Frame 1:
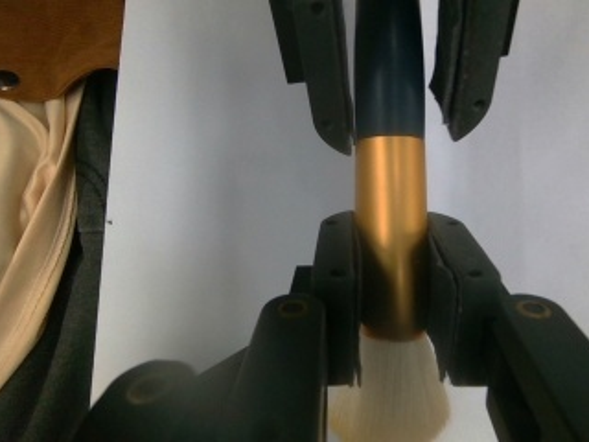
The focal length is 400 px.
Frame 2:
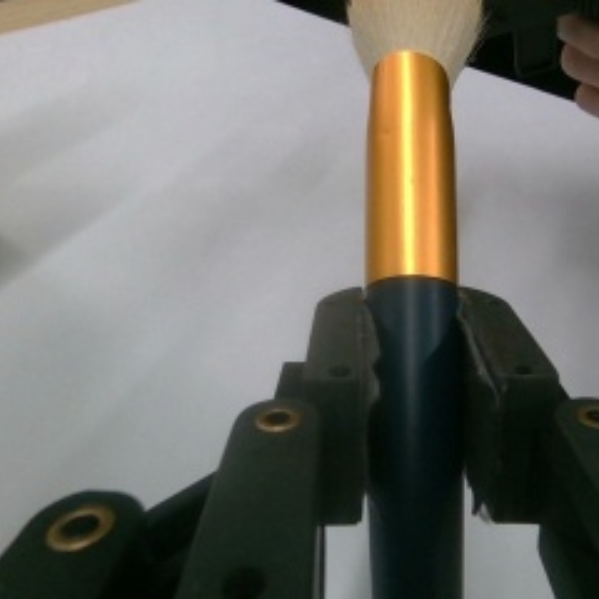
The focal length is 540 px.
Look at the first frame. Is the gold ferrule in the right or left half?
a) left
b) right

b

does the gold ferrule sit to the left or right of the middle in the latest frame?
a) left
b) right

b

